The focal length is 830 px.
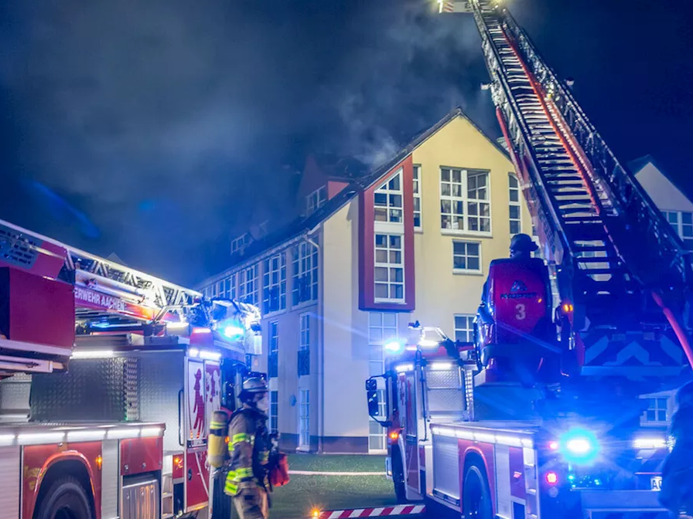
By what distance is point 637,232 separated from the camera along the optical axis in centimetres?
973

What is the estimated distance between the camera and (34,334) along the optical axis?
6570 mm

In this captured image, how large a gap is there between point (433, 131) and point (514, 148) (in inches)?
584

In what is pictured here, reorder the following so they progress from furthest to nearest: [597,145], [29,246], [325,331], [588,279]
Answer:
[325,331] > [597,145] > [588,279] > [29,246]

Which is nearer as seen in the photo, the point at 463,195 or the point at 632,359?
the point at 632,359

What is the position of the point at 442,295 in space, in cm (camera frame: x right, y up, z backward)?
(315, -119, -2780)

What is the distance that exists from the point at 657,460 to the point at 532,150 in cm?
580

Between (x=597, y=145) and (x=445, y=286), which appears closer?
(x=597, y=145)

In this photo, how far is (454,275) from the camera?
28148 mm

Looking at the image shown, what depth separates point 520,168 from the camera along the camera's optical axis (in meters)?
13.2

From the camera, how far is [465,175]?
2900cm

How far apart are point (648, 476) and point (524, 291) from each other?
99.7 inches

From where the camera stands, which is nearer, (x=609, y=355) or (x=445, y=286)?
(x=609, y=355)

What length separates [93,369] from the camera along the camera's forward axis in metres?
8.95

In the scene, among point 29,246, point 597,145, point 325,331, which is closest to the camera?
point 29,246

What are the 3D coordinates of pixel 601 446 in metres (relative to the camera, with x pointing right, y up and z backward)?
(2.32, -1.71, -7.77)

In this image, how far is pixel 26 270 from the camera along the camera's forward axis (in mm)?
7480

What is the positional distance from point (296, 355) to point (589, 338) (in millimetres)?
20851

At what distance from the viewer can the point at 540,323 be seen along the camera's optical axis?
948cm

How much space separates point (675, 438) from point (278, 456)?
367cm

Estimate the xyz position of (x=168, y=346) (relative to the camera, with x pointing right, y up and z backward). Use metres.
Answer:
(-2.01, -0.98, -9.29)

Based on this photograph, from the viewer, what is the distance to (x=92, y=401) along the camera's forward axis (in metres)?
8.88

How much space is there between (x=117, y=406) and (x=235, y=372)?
2.51 meters
